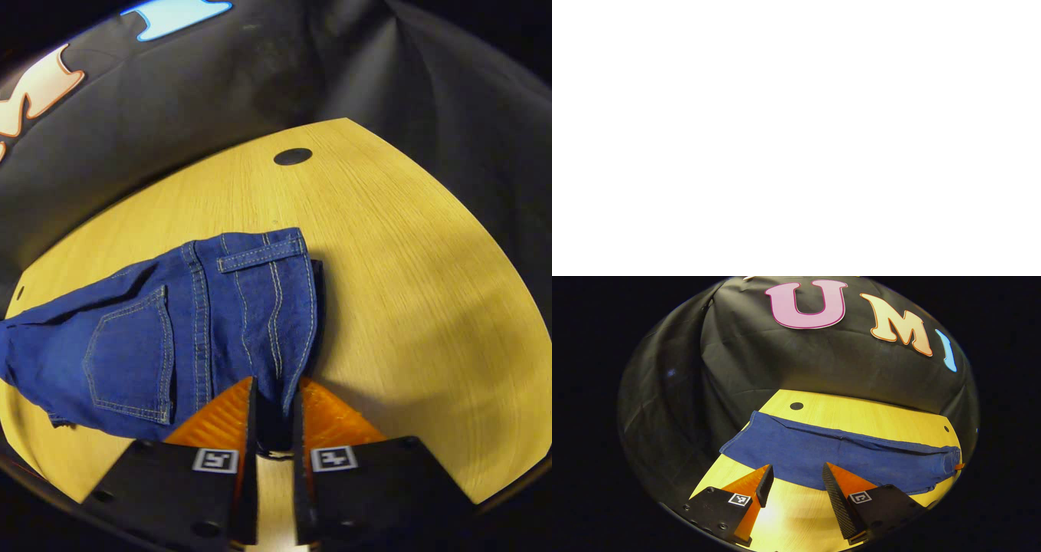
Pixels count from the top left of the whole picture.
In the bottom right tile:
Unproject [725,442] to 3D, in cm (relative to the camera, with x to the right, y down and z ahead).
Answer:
(-47.9, 20.1, 72.2)

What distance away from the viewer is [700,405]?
53.9 centimetres

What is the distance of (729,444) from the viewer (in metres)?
0.338

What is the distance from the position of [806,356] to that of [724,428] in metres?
0.675

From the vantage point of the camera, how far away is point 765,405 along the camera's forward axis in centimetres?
53.6

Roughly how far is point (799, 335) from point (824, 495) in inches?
22.76

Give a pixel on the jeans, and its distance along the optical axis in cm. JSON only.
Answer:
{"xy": [842, 456], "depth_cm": 28.4}

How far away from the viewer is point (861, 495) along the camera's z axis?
6.0cm

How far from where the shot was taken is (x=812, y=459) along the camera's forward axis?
0.290m

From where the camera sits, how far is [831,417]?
0.434 metres

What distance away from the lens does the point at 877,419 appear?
401mm

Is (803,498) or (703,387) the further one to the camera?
(703,387)

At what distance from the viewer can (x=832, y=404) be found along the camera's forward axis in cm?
49.7

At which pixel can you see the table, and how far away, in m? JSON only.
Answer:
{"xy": [858, 418], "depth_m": 0.418}

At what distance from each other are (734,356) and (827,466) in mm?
667

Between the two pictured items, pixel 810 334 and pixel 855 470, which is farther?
pixel 810 334

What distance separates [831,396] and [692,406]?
0.724 metres

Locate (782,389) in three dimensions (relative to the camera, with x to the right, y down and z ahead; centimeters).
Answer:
(-6.9, -16.0, 62.4)

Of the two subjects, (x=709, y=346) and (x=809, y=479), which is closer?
(x=809, y=479)
